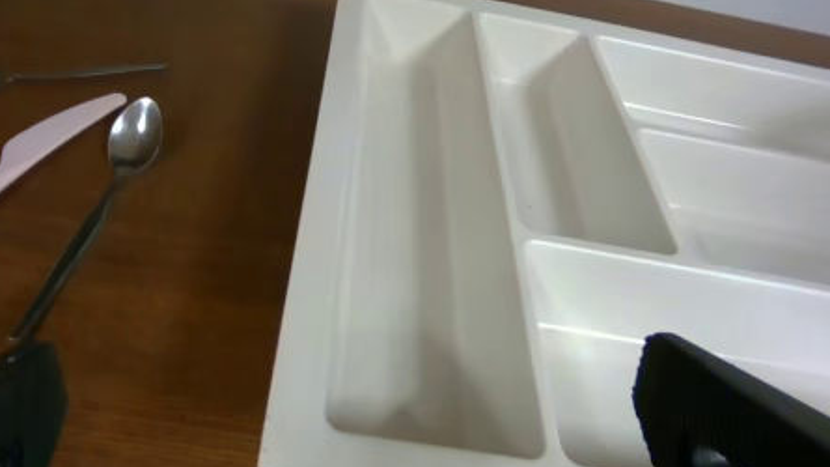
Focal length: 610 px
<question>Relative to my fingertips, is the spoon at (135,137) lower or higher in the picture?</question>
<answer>Higher.</answer>
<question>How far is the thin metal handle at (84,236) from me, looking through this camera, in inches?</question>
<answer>10.8 inches.</answer>
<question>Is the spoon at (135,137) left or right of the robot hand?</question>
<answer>Left.</answer>
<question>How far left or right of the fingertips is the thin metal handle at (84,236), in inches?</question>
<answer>Left: 4.8 inches.</answer>
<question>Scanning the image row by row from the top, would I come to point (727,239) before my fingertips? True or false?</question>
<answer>True.</answer>
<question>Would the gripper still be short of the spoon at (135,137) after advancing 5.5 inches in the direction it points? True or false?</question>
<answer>True.</answer>
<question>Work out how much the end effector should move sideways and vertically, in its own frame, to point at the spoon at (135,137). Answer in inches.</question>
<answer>Left: 4.4 inches, then down: 2.2 inches.</answer>
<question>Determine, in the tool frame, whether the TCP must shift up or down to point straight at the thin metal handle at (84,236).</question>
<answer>Down.</answer>
